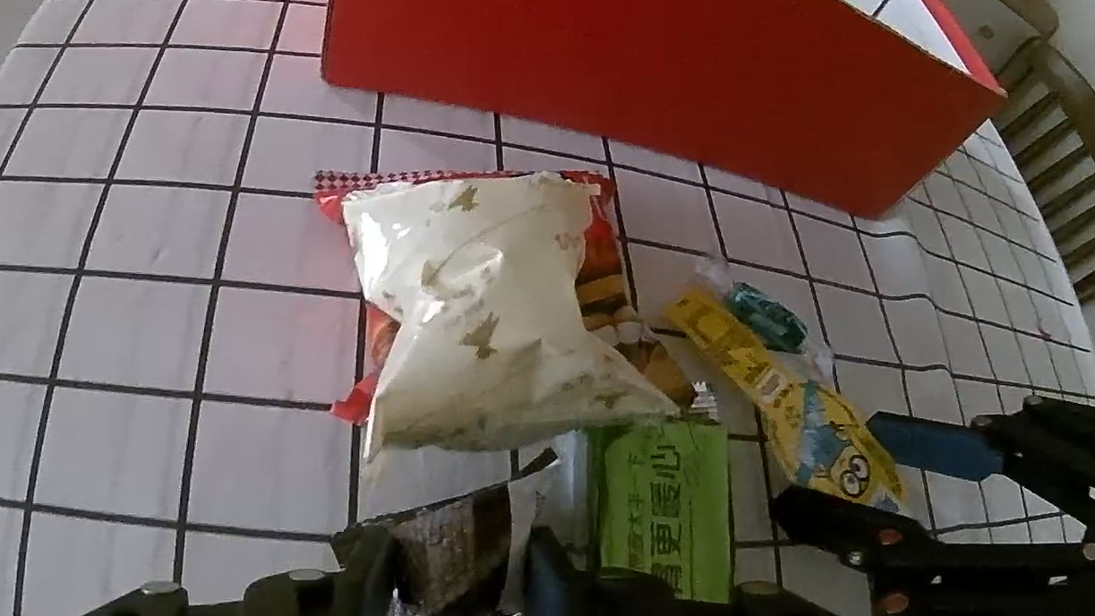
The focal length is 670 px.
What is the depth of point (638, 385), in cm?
13.6
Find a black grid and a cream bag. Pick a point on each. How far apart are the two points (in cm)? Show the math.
Black grid: pixel (108, 289), depth ≈ 18.8 cm
Cream bag: pixel (484, 316), depth ≈ 12.4 cm
Difference across the image ≈ 11.5 cm
Depth difference = 18.8 − 12.4 = 6.4 cm
Straight-line distance = √(difference across the image² + depth difference²) = √(11.5² + 6.4²) = 13.2 cm
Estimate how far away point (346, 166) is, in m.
0.226
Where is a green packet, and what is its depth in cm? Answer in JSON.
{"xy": [663, 504], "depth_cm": 18.0}
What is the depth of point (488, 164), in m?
0.242
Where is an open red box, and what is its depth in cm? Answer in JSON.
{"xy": [645, 47], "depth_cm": 21.1}
